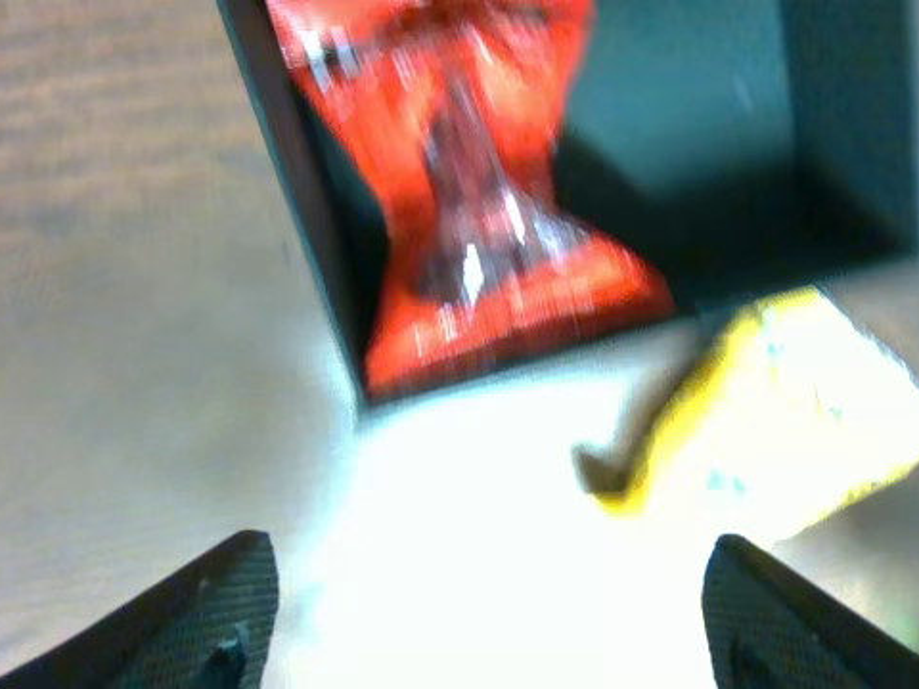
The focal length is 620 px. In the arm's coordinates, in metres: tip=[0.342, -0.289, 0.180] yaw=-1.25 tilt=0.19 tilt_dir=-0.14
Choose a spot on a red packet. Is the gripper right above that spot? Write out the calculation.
Red packet: at (479, 182)
Spot straight below the gripper: (451, 340)
Offset right in the image ≈ 0.010 m
Offset up in the image ≈ 0.053 m
Image right, in the arm's axes = (cos(yaw), sin(yaw)) = (cos(-1.25), sin(-1.25)) = (0.315, -0.949)
Image up, in the arm's axes = (-sin(yaw), cos(yaw)) = (0.949, 0.315)
Move = offset right × image right + offset up × image up = 0.010 × (0.315, -0.949) + 0.053 × (0.949, 0.315) = (0.053, 0.007) m
Goal = tip + move = (0.342, -0.289) + (0.053, 0.007) = (0.395, -0.282) m
Distance to move = √(0.053² + 0.007²) = 0.053 m
Lined up (within 0.02 m)? 0.053 ≥ 0.02, so no
